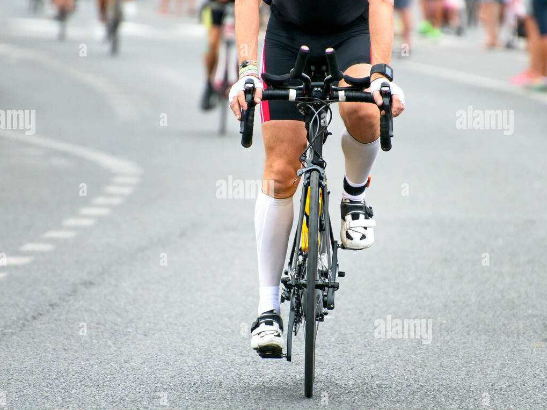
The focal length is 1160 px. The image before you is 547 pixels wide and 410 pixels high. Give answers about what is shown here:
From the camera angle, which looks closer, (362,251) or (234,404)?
(234,404)

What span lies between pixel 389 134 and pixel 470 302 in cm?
207

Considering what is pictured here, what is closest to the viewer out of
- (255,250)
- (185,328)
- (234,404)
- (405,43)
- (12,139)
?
(234,404)

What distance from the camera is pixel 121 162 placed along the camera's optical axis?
1121cm

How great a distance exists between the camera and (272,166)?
188 inches

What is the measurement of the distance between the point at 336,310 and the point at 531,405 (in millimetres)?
1754

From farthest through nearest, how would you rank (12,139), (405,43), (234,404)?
1. (405,43)
2. (12,139)
3. (234,404)

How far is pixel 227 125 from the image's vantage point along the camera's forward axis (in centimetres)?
1412

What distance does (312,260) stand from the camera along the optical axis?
4.40 metres

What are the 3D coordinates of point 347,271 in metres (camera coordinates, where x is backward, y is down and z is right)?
(-7.04, 0.40, 0.45)

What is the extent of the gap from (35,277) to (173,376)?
223 centimetres

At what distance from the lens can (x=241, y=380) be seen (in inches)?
187

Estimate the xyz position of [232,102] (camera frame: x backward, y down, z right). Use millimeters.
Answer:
(-4317, -382, -154)

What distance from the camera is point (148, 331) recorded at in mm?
5576

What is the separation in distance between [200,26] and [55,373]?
913 inches

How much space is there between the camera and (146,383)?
4.68 metres

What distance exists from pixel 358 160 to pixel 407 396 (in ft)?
3.56

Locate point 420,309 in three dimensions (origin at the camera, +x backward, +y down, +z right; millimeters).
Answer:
(-6059, 544, 763)

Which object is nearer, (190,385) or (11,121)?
(190,385)

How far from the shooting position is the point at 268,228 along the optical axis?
484cm

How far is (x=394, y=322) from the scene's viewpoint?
18.9 feet

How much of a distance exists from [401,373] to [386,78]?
1.30 metres

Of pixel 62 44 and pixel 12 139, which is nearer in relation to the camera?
pixel 12 139
